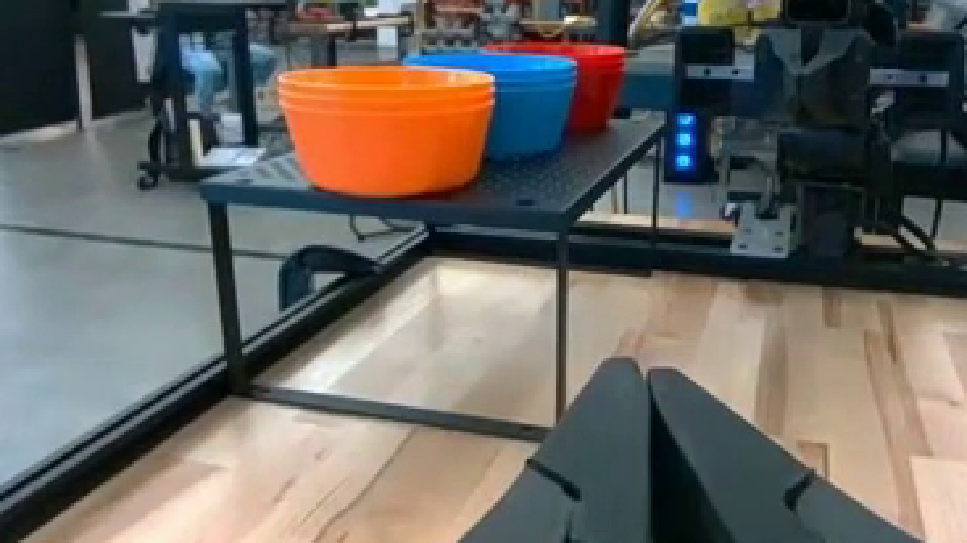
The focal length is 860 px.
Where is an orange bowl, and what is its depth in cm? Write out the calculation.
Position in the image: (378, 154)
Edges: (299, 150), (483, 148)
Size in pixels = √((483 - 299)² + (150 - 148)²) = 184 px
Actual size ≈ 10.9 cm
Distance from the camera = focal length × actual size / size in pixels = 860 × 10.9 / 184 = 50.9 cm
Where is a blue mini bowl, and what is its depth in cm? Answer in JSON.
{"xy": [530, 77], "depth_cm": 63.0}
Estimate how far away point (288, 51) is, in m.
3.766
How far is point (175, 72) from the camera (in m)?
3.498
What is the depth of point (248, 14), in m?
3.557
